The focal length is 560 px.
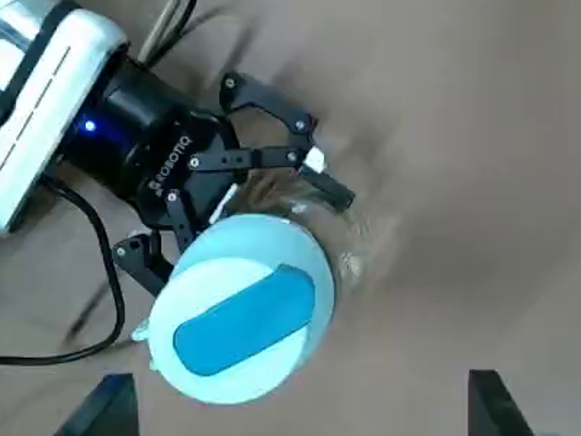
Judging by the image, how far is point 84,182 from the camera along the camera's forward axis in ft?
1.42

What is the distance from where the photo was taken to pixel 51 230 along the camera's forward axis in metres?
0.44

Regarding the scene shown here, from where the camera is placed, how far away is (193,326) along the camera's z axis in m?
0.21

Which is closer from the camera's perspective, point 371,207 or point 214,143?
point 214,143

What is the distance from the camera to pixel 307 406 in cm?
41.5

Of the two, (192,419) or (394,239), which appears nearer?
(394,239)

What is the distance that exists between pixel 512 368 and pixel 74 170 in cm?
34.8

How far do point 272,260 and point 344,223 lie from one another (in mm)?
146

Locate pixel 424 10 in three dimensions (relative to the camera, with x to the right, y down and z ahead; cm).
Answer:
(9.4, -14.5, 37.8)

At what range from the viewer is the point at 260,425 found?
0.42 m

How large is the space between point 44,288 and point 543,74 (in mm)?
398

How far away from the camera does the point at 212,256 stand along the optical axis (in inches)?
8.19

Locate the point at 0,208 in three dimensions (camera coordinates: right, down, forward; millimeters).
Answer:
(-142, -5, 288)

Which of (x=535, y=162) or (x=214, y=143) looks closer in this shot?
(x=214, y=143)

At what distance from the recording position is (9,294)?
0.45 meters

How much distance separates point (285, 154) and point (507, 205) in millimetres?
161

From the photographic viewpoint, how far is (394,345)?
0.40 meters

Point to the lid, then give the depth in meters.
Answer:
(243, 308), 0.202 meters
